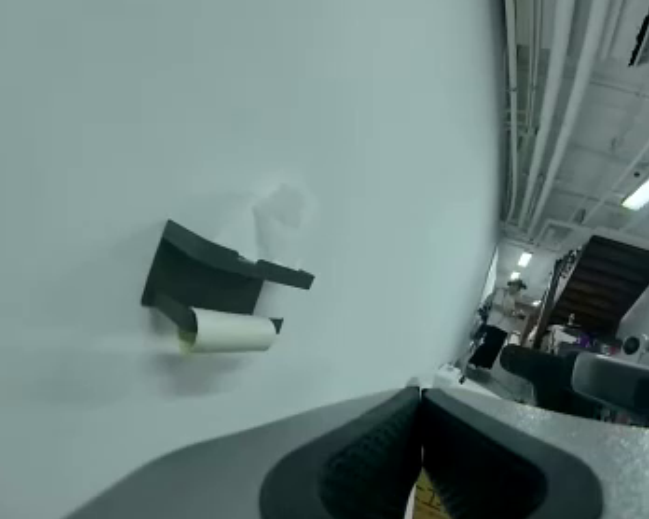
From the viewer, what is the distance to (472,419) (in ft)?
0.242

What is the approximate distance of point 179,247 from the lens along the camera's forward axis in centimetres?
28.4

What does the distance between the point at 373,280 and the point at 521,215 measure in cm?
331.5

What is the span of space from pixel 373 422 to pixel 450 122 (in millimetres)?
1065

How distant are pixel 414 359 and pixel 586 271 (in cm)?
362.9

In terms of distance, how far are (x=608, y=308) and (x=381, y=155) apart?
483.3cm

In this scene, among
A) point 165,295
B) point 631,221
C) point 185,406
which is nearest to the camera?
point 165,295

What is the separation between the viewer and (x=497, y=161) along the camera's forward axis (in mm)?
1911

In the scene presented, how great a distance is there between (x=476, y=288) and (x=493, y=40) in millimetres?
2533

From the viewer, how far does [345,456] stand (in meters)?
0.070

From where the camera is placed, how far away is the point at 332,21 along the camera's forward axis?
374 mm

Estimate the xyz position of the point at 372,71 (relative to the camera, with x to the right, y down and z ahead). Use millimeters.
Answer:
(73, -366, 487)

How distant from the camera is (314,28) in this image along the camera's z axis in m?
0.358

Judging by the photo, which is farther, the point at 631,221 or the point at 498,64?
the point at 631,221

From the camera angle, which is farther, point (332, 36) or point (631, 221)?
point (631, 221)

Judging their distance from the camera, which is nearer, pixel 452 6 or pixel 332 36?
pixel 332 36

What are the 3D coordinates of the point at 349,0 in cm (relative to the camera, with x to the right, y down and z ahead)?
(1.2, -43.0, 37.7)

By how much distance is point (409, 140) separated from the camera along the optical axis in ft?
2.268

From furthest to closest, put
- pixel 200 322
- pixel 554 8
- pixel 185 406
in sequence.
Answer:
pixel 554 8 > pixel 185 406 > pixel 200 322

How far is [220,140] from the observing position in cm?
32.9

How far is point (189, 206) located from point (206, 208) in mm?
22

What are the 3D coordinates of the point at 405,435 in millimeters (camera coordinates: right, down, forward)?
(26, 66, 92)

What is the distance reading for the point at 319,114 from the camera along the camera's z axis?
0.432m
